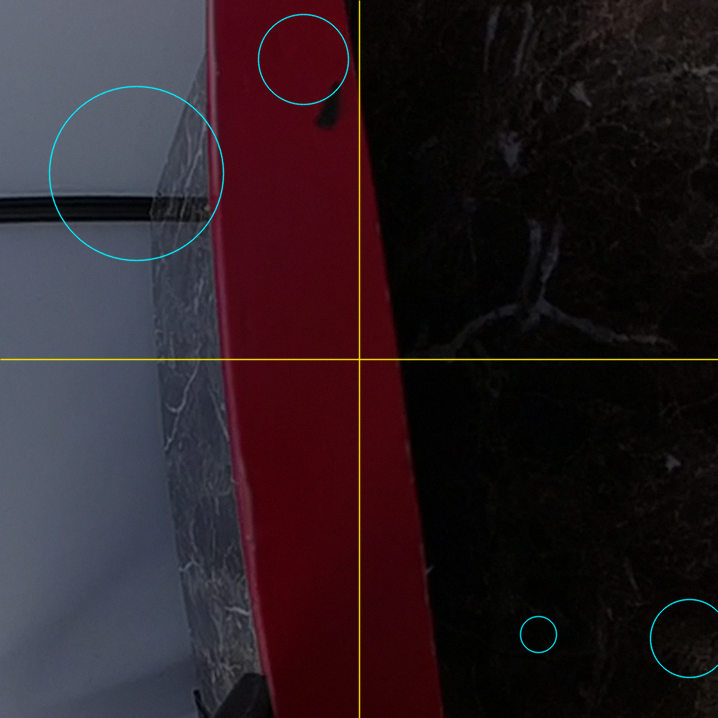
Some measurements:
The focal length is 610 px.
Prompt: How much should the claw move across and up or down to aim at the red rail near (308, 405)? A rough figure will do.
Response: 0 inches to the left, 2 inches up

